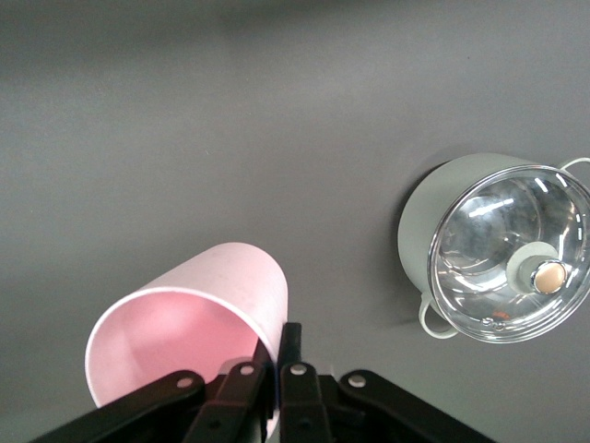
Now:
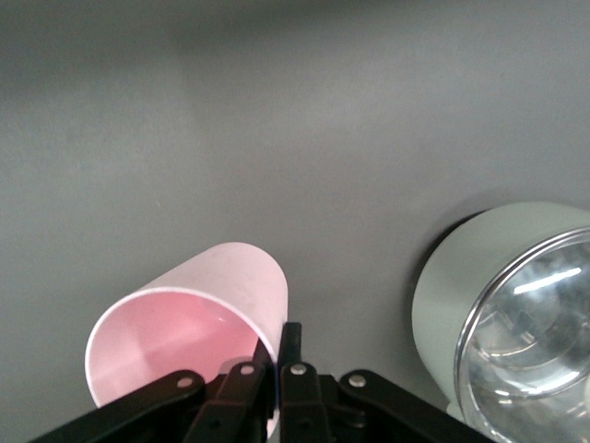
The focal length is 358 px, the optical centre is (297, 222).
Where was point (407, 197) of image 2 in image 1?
[396, 149]
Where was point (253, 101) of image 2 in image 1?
[282, 73]
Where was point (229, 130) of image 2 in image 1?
[263, 95]
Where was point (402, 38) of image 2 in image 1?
[396, 26]
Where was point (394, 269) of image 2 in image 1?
[384, 205]
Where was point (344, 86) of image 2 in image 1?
[352, 63]
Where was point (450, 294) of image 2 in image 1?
[426, 217]
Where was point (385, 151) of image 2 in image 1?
[381, 114]
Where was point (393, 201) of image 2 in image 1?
[385, 153]
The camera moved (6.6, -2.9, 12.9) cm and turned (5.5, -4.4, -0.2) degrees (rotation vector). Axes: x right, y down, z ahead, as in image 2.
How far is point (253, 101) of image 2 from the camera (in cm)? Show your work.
Match in image 1: (282, 73)
Lens distortion: small
Corrected for the turn = (282, 73) rotated by (-5.5, 4.4, 0.2) degrees = (310, 112)
Parallax in x = 310 − 253 = 57 px
Pixels from centre = 310 − 297 = 13 px
Depth = (focal length × move right − pixels from centre × move ahead) ÷ parallax = (358 × 6.6 − 13 × 12.9) ÷ 57 = (2362.8 − 167.7) ÷ 57 = 2195.1 ÷ 57 = 38.5 cm
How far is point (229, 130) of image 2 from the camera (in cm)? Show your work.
Match in image 1: (263, 95)
Lens distortion: small
Corrected for the turn = (263, 95) rotated by (-5.5, 4.4, 0.2) degrees = (292, 133)
Parallax in x = 292 − 229 = 63 px
Pixels from centre = 292 − 297 = -5 px
Depth = (focal length × move right − pixels from centre × move ahead) ÷ parallax = (358 × 6.6 − (-5) × 12.9) ÷ 63 = (2362.8 − (-64.5)) ÷ 63 = 2427.3 ÷ 63 = 38.5 cm
